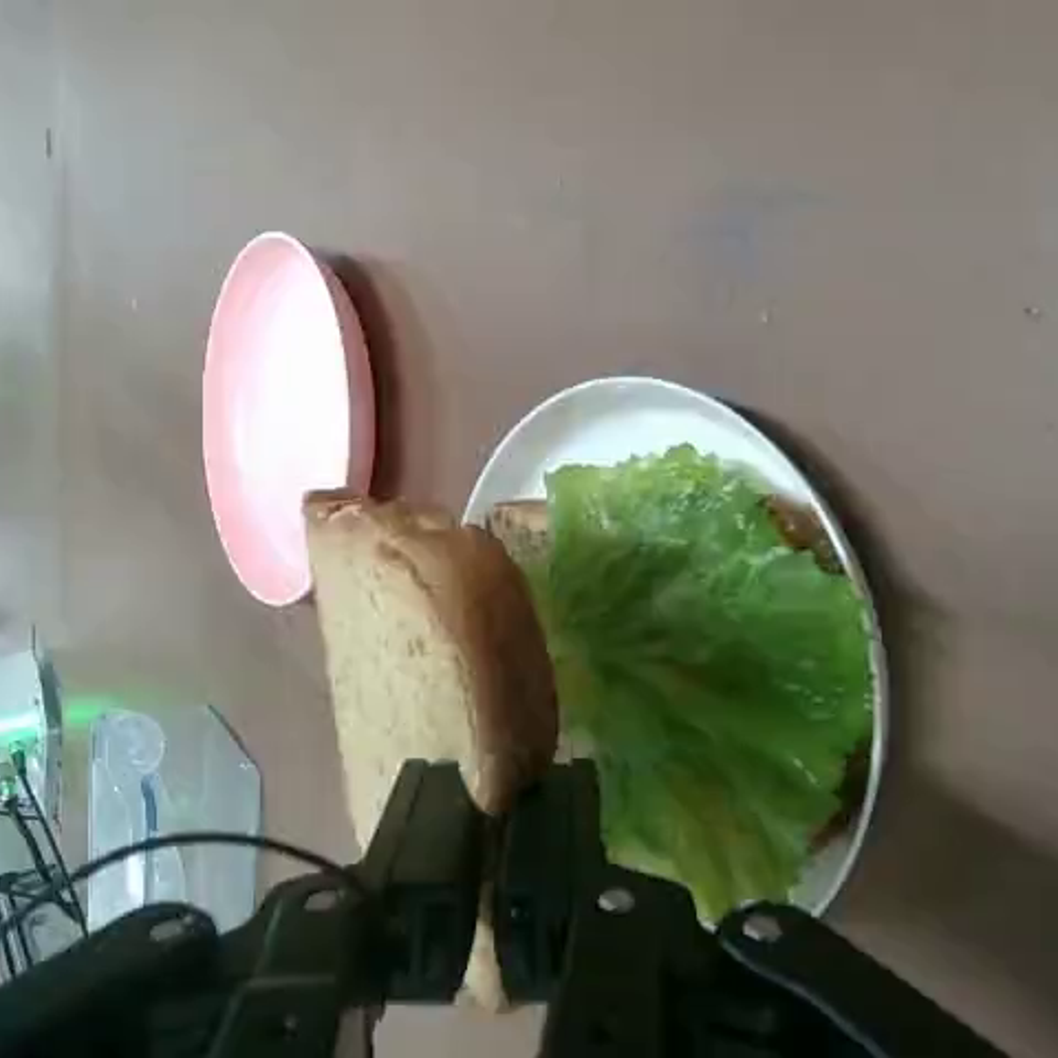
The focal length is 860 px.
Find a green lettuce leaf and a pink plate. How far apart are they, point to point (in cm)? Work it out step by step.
Green lettuce leaf: at (710, 655), depth ≈ 21.8 cm
Pink plate: at (289, 397), depth ≈ 48.6 cm
Difference in the image plane ≈ 22.0 cm
Depth difference = 48.6 − 21.8 = 26.8 cm
Straight-line distance = √(difference in the image plane² + depth difference²) = √(22.0² + 26.8²) = 34.7 cm
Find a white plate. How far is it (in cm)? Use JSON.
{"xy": [607, 419], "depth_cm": 28.2}
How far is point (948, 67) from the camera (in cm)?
20.3
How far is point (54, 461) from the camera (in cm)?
105.3
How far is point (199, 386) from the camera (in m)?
0.623
